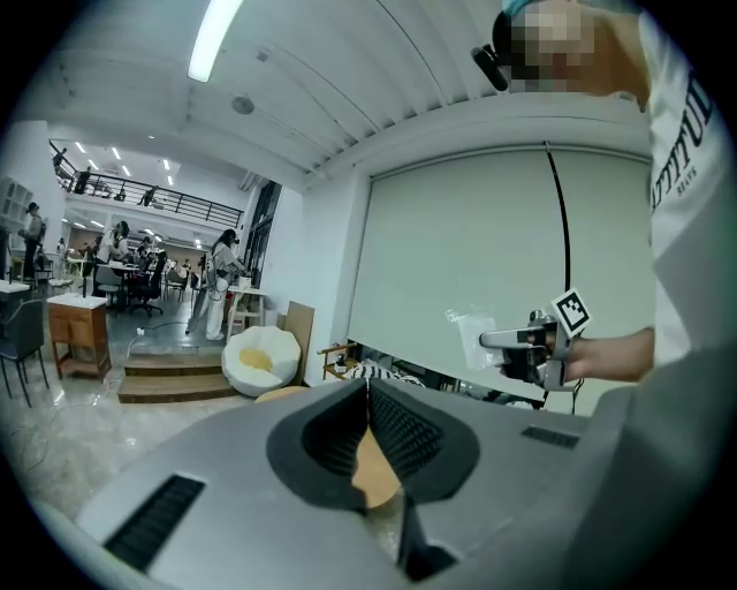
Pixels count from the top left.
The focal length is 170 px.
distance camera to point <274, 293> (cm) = 270
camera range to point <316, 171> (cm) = 208
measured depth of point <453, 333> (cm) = 119
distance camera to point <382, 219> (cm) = 169
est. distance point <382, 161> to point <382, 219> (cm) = 66
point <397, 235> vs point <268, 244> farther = point <268, 244>
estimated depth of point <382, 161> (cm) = 159
